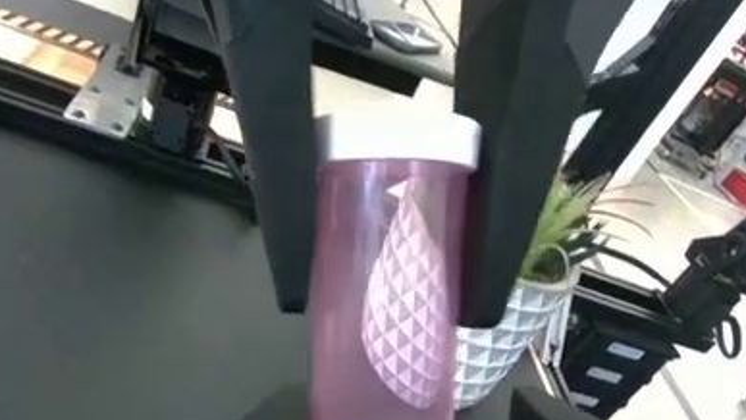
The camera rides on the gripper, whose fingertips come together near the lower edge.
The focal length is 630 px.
Input: what move, relative to the hand itself, reaches the white cap
I need it in inches. Answer in JSON. Count right and up and forward as positive.
Output: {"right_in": -0.3, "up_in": 1.9, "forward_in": -0.5}
